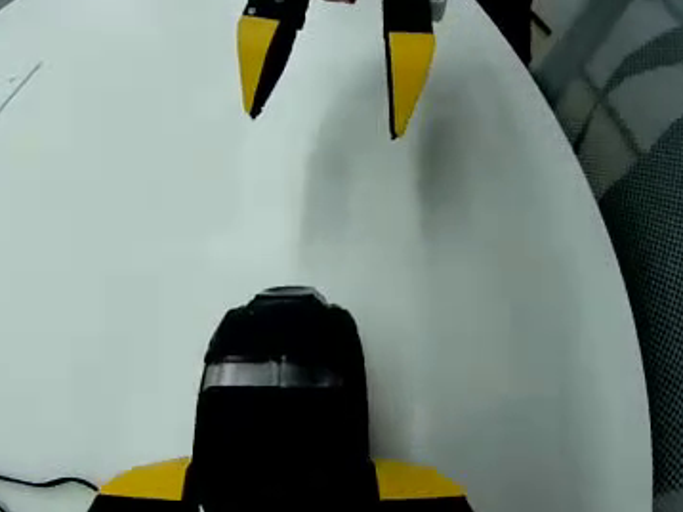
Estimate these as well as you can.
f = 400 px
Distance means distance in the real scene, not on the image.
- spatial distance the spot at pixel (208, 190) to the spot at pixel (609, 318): 25 cm
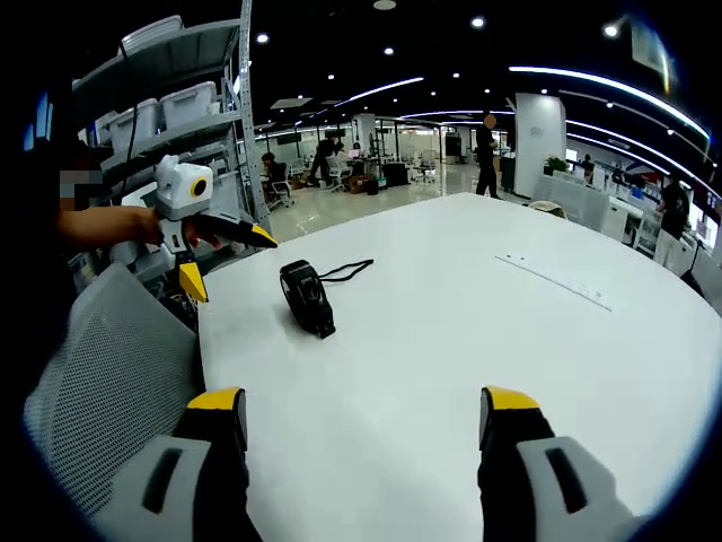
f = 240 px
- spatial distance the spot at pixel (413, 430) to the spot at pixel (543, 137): 570 cm
